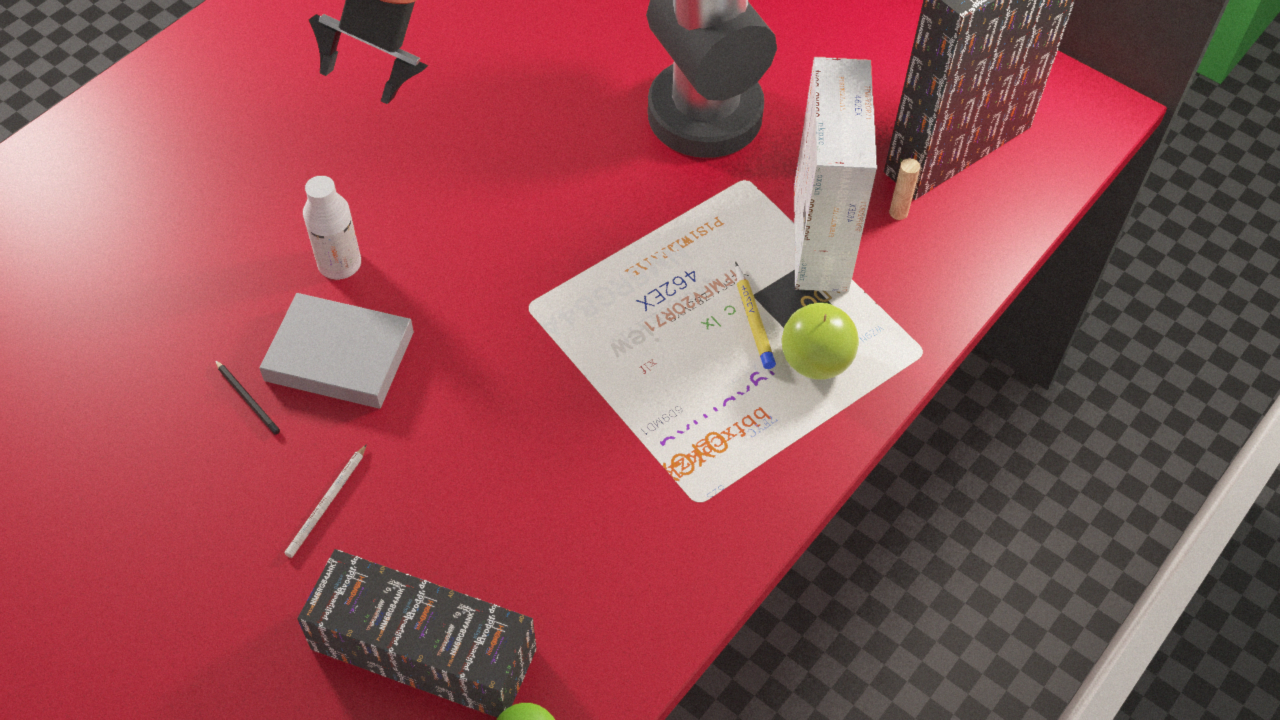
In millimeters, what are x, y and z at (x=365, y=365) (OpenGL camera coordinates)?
(-286, -6, -1506)

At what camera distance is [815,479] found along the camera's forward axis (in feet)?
4.82

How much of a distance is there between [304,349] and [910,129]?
0.70 meters

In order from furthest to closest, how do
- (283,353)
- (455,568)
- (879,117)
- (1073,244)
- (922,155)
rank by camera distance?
(1073,244), (879,117), (922,155), (283,353), (455,568)

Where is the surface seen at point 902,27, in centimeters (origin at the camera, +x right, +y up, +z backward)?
(33.3, 42.1, -183.5)

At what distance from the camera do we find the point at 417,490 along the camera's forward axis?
4.772 feet

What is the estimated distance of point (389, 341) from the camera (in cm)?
152.4

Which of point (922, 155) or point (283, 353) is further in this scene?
point (922, 155)

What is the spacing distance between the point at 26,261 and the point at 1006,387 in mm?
1437

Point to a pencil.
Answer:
(248, 399)

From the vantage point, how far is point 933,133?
1.58 m

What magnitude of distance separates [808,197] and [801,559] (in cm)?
76.8

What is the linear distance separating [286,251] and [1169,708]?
1.33 meters

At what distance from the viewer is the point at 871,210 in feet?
5.47

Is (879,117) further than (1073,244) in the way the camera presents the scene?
No

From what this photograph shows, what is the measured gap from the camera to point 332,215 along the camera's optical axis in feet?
4.99

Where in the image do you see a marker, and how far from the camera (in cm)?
(754,320), 156.0 cm

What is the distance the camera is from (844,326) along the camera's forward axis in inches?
58.60

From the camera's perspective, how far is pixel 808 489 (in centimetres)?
146.1
